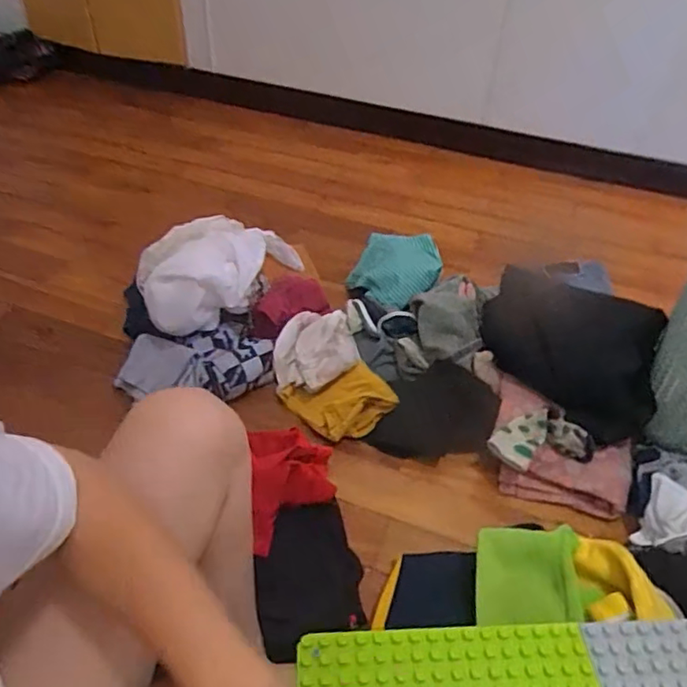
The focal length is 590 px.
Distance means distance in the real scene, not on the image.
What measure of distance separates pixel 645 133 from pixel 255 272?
1.292 meters

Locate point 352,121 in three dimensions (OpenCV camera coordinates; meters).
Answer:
(0.028, -0.682, 1.813)

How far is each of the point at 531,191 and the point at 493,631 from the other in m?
1.394

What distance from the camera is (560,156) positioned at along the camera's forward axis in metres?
1.689

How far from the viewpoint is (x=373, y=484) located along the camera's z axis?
3.270 ft

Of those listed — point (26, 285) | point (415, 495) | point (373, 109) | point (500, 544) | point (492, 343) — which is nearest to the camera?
point (500, 544)

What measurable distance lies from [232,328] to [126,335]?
0.239m

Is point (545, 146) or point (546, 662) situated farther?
point (545, 146)

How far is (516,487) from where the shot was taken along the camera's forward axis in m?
0.968

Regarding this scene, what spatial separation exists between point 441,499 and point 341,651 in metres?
0.494

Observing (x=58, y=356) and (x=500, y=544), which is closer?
(x=500, y=544)

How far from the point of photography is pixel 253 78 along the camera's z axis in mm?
1998

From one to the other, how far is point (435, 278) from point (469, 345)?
0.216 meters

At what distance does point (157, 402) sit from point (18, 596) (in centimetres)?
17.5

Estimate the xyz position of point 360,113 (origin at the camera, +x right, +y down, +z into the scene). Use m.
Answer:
(0.052, -0.712, 1.822)

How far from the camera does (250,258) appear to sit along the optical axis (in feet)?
3.664

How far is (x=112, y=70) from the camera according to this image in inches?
81.02

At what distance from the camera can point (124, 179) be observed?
1.643 metres

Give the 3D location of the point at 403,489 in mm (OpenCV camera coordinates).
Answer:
(101, 246, 991)

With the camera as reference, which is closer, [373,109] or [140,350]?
[140,350]

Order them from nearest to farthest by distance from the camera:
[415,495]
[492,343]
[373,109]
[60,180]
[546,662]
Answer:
[546,662] → [415,495] → [492,343] → [60,180] → [373,109]

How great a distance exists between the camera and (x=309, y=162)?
170.3cm

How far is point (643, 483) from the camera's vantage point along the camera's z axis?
3.048 ft
